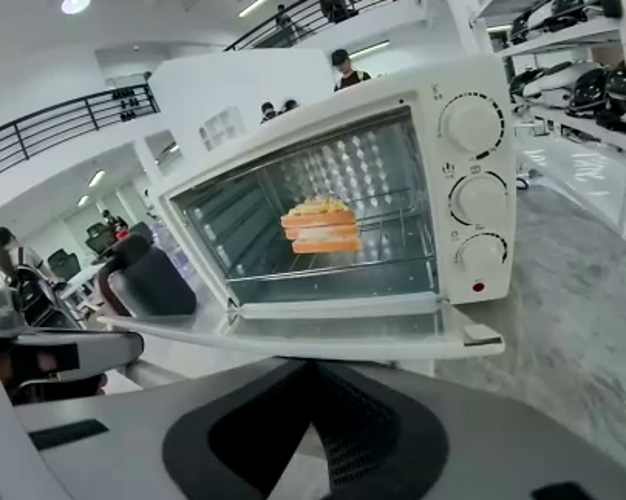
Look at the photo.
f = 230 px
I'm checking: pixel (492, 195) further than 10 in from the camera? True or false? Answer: false
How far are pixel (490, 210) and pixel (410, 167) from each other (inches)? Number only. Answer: 9.8
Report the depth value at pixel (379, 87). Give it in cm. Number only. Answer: 14.9
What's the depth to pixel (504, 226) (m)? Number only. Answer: 0.176
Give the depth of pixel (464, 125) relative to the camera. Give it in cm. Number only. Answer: 13.9
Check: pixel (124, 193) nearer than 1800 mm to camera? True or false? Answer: false
